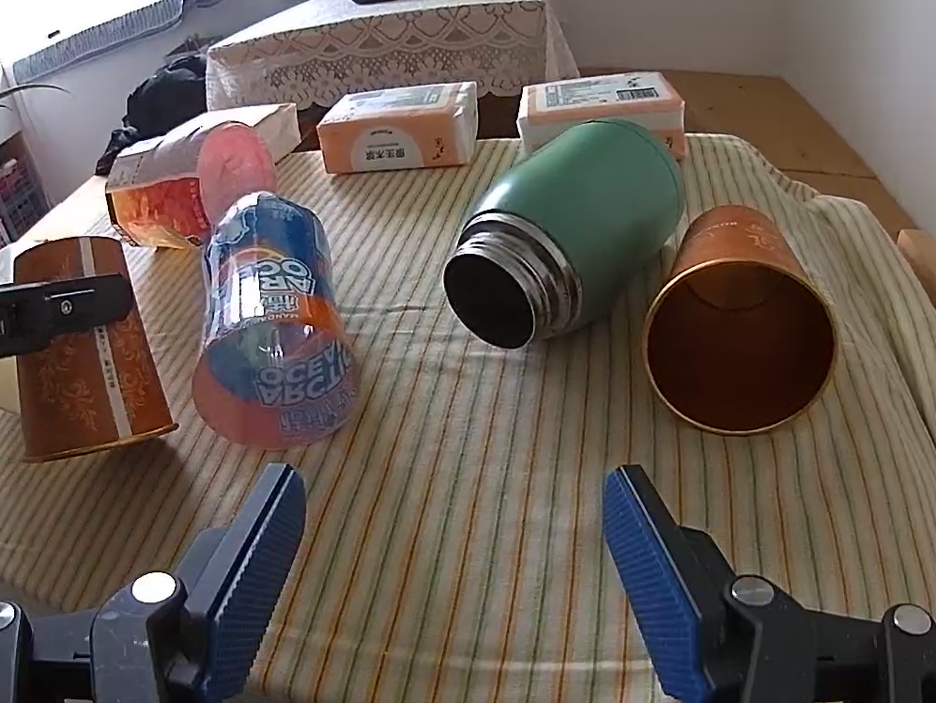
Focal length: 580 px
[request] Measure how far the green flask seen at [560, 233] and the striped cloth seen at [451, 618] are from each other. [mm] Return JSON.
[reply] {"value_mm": 147}
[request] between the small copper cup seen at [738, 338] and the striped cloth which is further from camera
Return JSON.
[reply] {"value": "small copper cup"}
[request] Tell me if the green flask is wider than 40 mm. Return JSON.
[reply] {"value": true}
